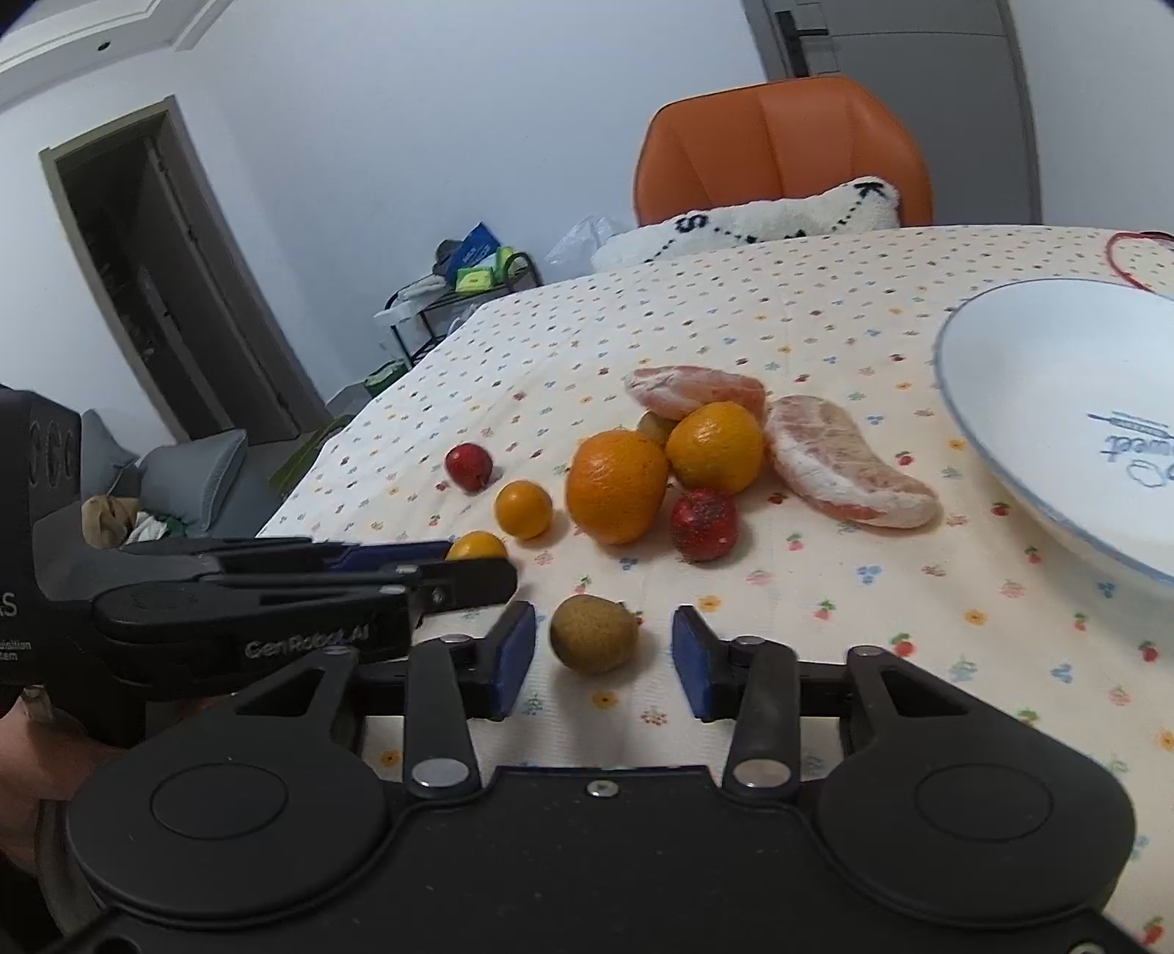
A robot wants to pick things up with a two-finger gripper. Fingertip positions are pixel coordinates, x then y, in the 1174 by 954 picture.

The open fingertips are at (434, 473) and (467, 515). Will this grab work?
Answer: No

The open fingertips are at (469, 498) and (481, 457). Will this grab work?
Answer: Yes

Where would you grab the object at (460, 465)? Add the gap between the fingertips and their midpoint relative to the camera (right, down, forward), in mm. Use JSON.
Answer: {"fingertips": [[438, 516], [489, 443]], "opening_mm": 59, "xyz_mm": [-72, -4, 282]}

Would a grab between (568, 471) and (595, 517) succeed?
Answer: No

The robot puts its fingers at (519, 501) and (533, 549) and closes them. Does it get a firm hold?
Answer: Yes

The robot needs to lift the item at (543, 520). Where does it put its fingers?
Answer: [[485, 571], [555, 478]]

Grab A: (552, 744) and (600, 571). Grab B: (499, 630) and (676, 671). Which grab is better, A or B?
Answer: A

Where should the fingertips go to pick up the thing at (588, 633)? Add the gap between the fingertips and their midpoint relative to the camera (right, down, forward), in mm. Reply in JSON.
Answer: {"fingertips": [[533, 686], [668, 611]], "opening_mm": 50, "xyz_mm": [0, 53, 170]}

